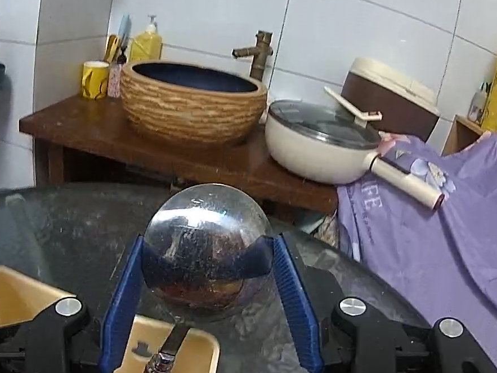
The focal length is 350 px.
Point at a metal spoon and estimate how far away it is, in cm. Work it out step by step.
Position in the image: (203, 216)
Endpoints: (143, 241), (265, 250)
Span in the image = √((265 - 143)² + (250 - 241)²) = 122 px
True span ≈ 4.2 cm
Depth = focal length · true span / span in the image = 350 · 4.2 / 122 = 12.0 cm
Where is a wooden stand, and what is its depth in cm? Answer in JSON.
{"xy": [107, 131], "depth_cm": 82.4}
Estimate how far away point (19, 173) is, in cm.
93.1
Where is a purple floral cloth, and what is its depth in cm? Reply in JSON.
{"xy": [490, 227], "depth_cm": 57.8}
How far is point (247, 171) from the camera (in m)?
0.750
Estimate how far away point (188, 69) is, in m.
1.035
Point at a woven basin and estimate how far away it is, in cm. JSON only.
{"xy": [195, 103], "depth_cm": 73.1}
